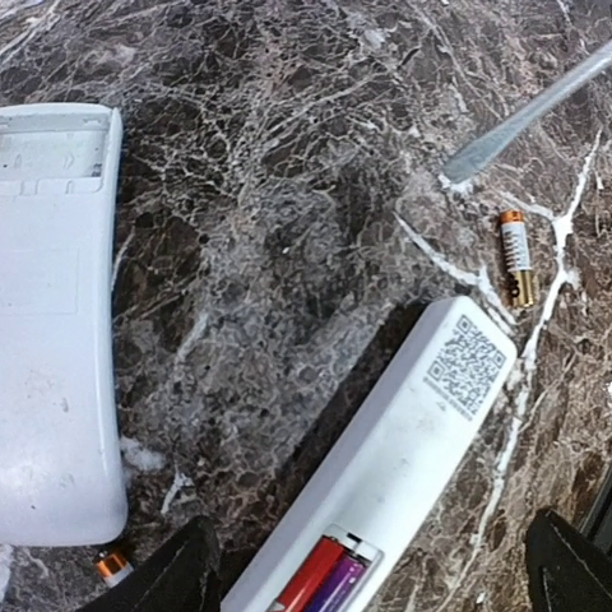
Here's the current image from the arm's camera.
(1) After exchanging the two side halves of this picture, would the left half contain the white remote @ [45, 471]?
Solution: no
(2) If the white remote were moved farther out on its current side of the gripper, which way would it go in the image, left or right?
Solution: left
